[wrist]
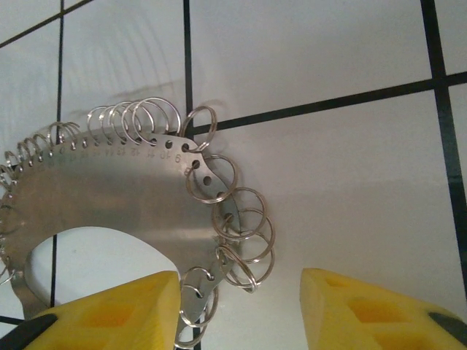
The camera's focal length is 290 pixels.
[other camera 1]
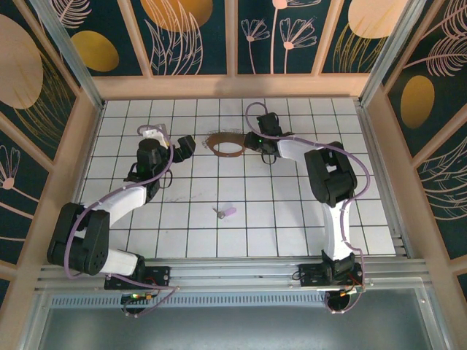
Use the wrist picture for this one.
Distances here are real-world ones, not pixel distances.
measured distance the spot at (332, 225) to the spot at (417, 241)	2.7 centimetres.
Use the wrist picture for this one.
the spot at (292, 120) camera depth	11.7 centimetres.
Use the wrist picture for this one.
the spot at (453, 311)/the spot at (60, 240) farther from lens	The spot at (60, 240).
